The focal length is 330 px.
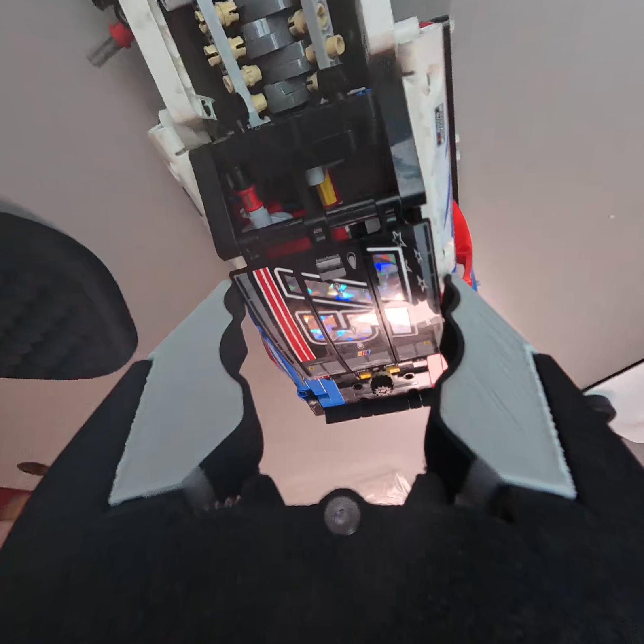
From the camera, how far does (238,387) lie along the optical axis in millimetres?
81

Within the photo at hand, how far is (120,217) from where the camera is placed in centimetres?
17.9

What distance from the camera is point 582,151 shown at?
145 millimetres

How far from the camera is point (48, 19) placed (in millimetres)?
123

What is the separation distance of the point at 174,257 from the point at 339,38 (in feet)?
0.475

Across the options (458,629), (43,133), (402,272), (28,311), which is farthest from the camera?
(28,311)

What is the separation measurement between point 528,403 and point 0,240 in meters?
0.239

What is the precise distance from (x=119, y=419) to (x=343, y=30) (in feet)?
0.420

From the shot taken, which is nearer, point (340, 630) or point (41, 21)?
point (340, 630)

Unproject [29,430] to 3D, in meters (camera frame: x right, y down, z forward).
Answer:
(-0.279, 0.102, 0.342)

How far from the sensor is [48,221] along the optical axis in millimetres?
182

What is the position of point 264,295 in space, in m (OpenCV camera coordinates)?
(-0.021, -0.011, 0.125)

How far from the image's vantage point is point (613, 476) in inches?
2.31

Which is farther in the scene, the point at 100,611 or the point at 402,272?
the point at 402,272

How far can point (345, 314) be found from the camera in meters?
0.130

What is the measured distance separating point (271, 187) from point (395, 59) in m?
0.056

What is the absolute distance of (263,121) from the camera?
11.2cm

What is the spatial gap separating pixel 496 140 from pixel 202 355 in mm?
158

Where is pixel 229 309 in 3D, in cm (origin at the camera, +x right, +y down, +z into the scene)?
(-3.0, -0.5, 11.2)

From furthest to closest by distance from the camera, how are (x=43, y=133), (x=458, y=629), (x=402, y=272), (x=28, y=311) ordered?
(x=28, y=311)
(x=43, y=133)
(x=402, y=272)
(x=458, y=629)

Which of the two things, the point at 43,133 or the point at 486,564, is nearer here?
the point at 486,564

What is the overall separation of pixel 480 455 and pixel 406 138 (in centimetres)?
8.9

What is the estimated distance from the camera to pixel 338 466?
404mm
